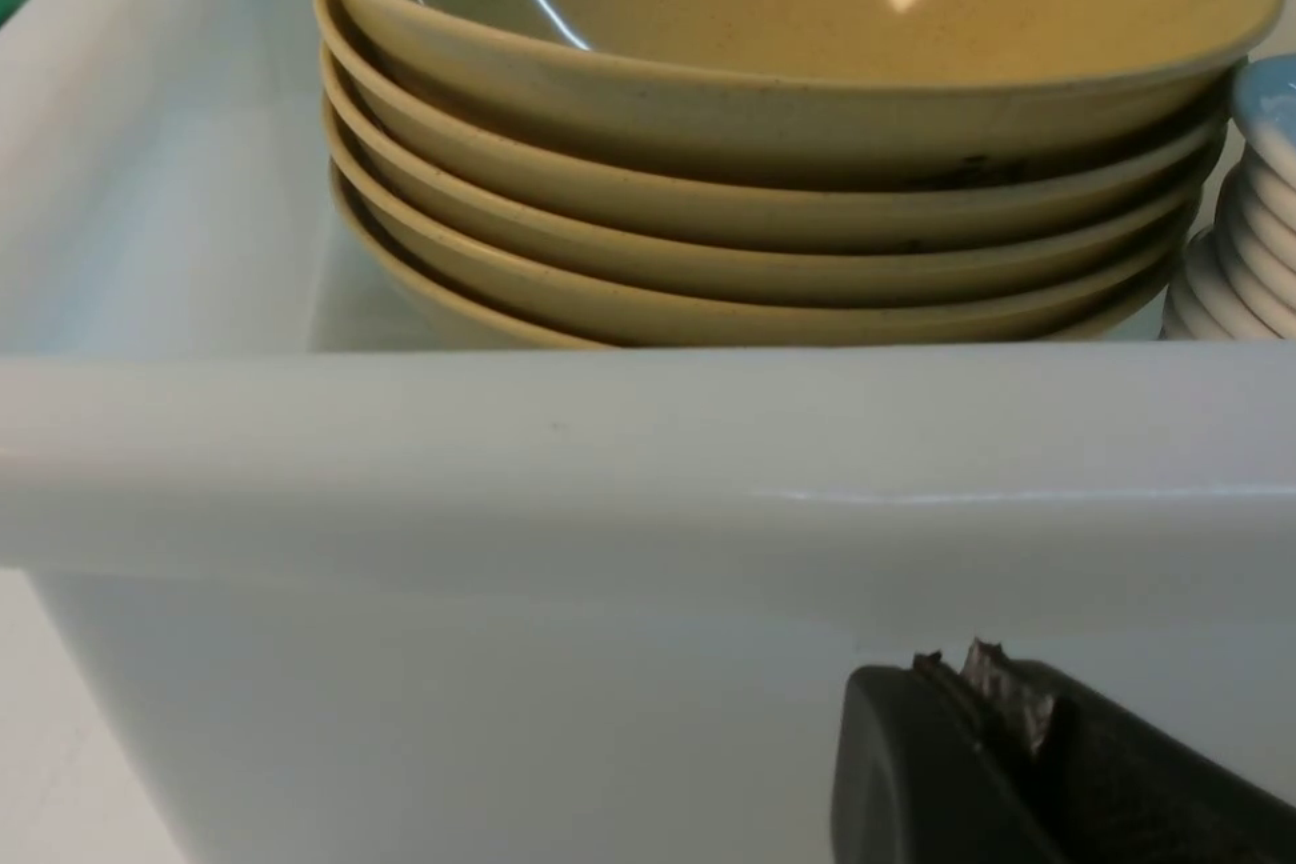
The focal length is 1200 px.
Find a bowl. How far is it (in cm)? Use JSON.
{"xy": [602, 30], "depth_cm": 38.5}
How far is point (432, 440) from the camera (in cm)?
13.7
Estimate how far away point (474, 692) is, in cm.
18.5
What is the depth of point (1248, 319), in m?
0.235
